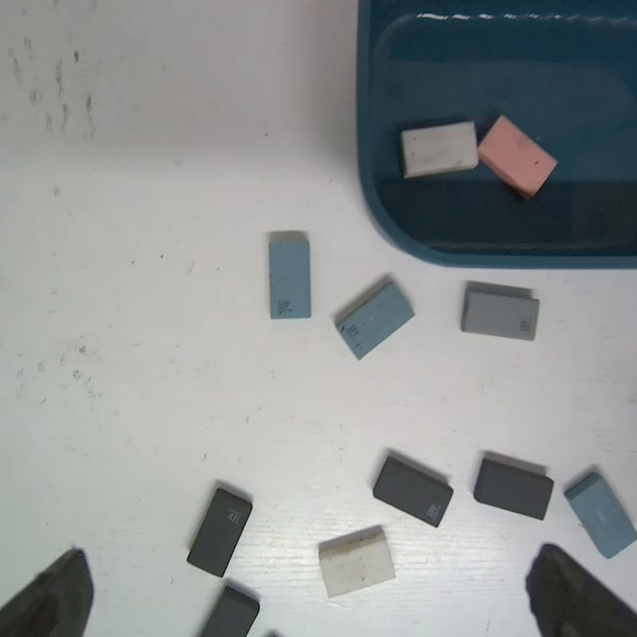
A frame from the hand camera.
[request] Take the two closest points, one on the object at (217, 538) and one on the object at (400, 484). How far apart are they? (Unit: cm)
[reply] 8 centimeters.
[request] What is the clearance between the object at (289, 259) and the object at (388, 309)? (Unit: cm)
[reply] 2 centimeters.
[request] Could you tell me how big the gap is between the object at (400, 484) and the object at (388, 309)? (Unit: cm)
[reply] 6 centimeters.
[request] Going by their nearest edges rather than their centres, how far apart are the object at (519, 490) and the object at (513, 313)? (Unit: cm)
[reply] 7 centimeters.
